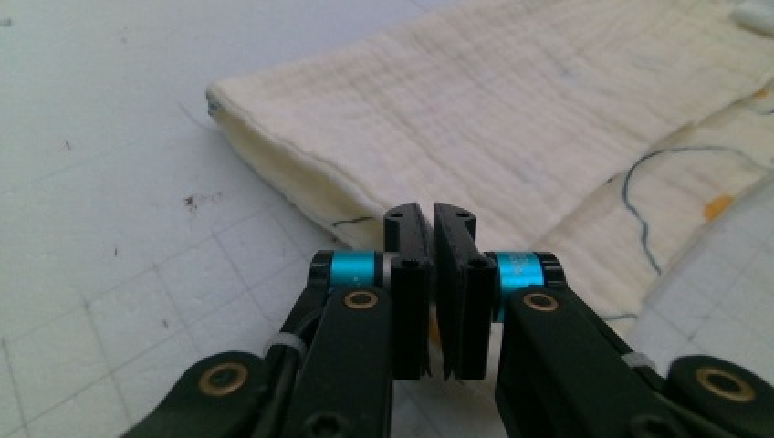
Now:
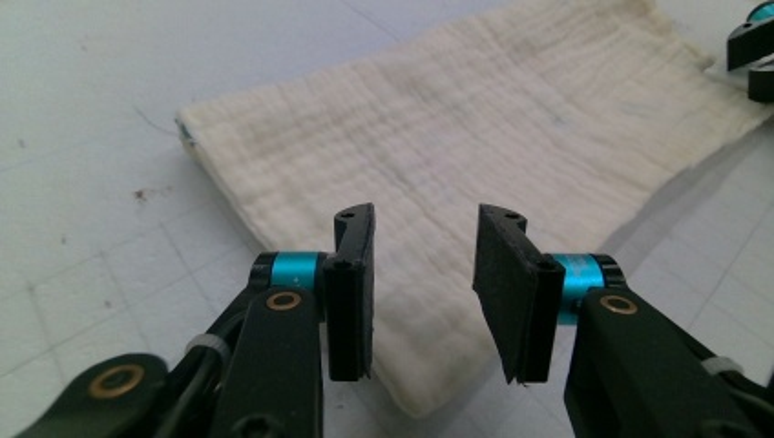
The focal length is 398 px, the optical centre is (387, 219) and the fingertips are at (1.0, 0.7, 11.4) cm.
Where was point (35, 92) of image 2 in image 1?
[78, 89]
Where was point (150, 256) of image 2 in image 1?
[205, 270]
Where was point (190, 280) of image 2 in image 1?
[249, 297]
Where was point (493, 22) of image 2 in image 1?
out of view
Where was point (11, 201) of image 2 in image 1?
[62, 208]
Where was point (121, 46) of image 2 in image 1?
[161, 37]
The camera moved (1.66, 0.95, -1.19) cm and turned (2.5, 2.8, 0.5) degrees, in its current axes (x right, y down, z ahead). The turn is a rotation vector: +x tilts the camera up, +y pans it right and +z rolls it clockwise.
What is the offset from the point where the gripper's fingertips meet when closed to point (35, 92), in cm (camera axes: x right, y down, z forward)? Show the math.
Same point in image 1: (78, 89)
Lens distortion: small
Corrected for the turn = (78, 89) rotated by (-2.5, -2.8, -0.5) degrees = (49, 106)
Shift in x = 49 - 35 = 14 px
Pixels from centre = 49 - 387 = -338 px
Depth = (focal length * move right - pixels from centre * move ahead) / shift = (398 * 1.66 - (-338) * (-1.19)) / 14 = (660.68 - 402.22) / 14 = 258.46 / 14 = 18.5 cm
Right of the camera ≈ -16.5 cm
Down from the camera ≈ -6.0 cm
Offset = (right, down, depth) - fingertips = (-16.5, -6.0, 18.5) - (1.0, 0.7, 11.4) = (-17.5, -6.7, 7.1) cm
If I closed now, would that point be between the fingertips? no
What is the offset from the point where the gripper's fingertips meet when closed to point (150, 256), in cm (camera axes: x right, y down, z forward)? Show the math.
Same point in image 1: (205, 270)
Lens distortion: small
Corrected for the turn = (205, 270) rotated by (-2.5, -2.8, -0.5) degrees = (180, 291)
Shift in y = 291 - 256 = 35 px
Pixels from centre = 291 - 219 = 72 px
Depth = (focal length * move down - pixels from centre * move ahead) / shift = (398 * 0.95 - 72 * (-1.19)) / 35 = (378.1 - (-85.68)) / 35 = 463.78 / 35 = 13.3 cm
Right of the camera = (x - centre x) * depth / focal length = (150 - 387) * 13.3 / 398 = -7.9 cm
Down from the camera = (y - centre y) * depth / focal length = (256 - 219) * 13.3 / 398 = 1.2 cm
Offset = (right, down, depth) - fingertips = (-7.9, 1.2, 13.3) - (1.0, 0.7, 11.4) = (-8.9, 0.5, 1.9) cm
If I closed now, would that point be between the fingertips? no
